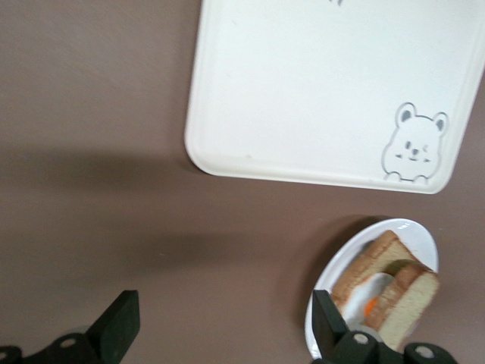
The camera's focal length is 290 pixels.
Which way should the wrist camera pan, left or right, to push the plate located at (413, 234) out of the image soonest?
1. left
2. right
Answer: 1
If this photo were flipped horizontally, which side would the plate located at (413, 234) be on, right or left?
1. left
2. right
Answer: 1
